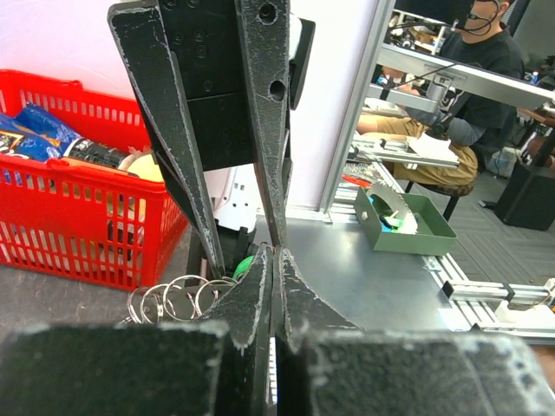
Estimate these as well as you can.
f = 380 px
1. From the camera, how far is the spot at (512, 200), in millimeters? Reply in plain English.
The camera sees the spot at (512, 200) at a depth of 2907 millimeters.
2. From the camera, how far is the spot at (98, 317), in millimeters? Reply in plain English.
The camera sees the spot at (98, 317) at a depth of 577 millimeters.
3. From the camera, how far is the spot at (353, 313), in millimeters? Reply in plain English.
The camera sees the spot at (353, 313) at a depth of 690 millimeters.
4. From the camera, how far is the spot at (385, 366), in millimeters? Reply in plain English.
The camera sees the spot at (385, 366) at a depth of 31 millimeters.
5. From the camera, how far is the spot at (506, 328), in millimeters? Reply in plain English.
The camera sees the spot at (506, 328) at a depth of 696 millimeters.
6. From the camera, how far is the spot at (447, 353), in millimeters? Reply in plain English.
The camera sees the spot at (447, 353) at a depth of 32 millimeters.
